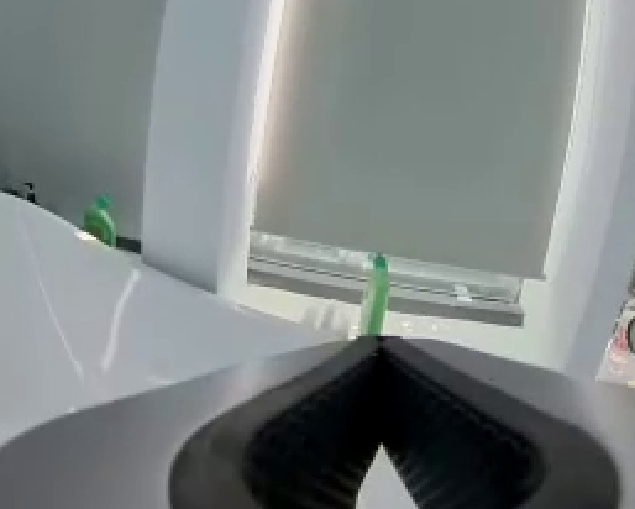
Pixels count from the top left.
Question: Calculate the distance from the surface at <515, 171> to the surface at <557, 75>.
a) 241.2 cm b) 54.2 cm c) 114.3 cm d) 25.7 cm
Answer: d

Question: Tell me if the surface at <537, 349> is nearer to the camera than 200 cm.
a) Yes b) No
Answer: a

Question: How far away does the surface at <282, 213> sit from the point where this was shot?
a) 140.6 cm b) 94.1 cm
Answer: b

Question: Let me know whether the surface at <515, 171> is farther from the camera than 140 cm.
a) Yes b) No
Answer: b

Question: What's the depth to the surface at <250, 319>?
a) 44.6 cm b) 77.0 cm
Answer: b

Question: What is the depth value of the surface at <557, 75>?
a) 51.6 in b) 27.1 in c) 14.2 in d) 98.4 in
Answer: b

